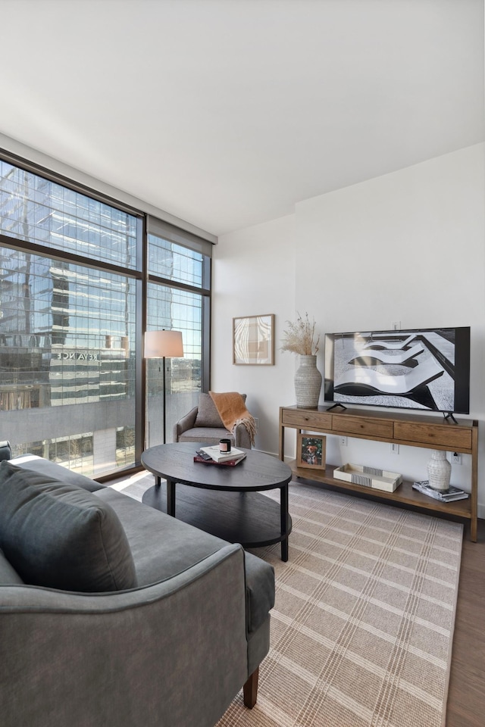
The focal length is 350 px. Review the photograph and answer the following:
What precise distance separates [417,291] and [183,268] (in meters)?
2.68

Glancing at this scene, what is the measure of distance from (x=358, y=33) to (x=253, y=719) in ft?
9.80

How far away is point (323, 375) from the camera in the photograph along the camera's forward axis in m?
3.46

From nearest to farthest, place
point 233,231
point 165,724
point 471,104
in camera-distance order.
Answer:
1. point 165,724
2. point 471,104
3. point 233,231

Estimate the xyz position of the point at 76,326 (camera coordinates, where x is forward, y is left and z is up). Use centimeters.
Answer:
(321, 152, 34)

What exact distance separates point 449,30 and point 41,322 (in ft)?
10.8

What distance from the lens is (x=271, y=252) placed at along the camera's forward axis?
4.15m

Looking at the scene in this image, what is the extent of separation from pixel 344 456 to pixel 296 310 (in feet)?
5.10

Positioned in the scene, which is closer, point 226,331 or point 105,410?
point 105,410

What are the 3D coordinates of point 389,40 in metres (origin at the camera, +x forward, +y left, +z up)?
(1.83, -0.77, 1.69)

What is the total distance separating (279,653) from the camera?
1418mm

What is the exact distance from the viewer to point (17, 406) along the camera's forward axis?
2814mm

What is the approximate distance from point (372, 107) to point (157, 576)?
286 centimetres

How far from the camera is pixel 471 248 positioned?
2729 millimetres

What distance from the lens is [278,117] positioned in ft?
7.84

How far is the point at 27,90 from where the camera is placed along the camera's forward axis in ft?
7.09

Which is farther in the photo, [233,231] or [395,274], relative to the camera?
[233,231]

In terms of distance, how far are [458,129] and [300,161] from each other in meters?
1.15

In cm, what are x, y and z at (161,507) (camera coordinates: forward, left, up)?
(232, 53, -95)

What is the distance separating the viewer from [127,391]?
12.0ft

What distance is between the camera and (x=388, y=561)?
2059mm

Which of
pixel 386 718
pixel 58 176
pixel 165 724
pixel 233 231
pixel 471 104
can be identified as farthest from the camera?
pixel 233 231
